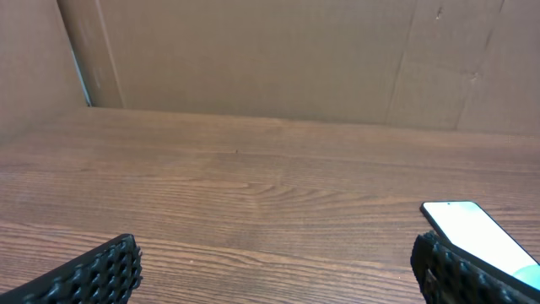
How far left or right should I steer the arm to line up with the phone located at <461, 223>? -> Probably 9.2 inches right.
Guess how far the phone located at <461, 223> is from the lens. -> Estimated at 13.0 inches.
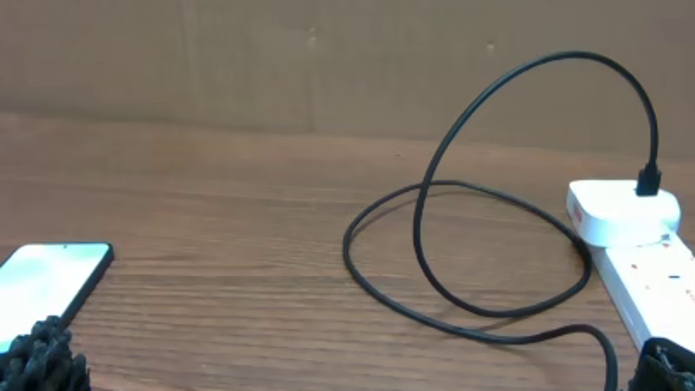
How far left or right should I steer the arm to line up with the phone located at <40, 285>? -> Probably 9.0 inches left.
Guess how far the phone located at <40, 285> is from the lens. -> Estimated at 15.2 inches.
